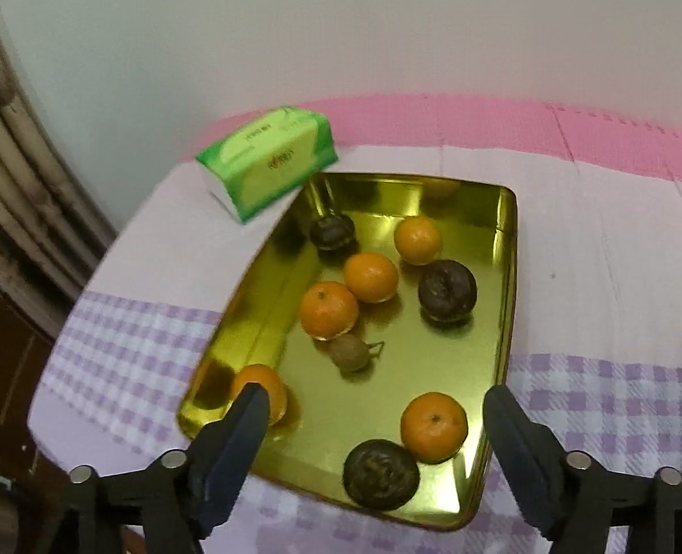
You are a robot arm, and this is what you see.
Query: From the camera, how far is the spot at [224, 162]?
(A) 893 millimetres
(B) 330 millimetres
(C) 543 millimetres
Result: B
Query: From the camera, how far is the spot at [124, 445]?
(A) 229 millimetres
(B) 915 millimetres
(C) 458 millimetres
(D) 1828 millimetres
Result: A
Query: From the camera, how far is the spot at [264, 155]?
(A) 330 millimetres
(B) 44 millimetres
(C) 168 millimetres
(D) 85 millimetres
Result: A
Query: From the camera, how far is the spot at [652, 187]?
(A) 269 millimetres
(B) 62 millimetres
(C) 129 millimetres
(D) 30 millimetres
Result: A
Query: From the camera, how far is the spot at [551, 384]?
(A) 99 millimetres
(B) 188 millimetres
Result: B
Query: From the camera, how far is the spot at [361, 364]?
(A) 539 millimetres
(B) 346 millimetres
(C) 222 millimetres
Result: C
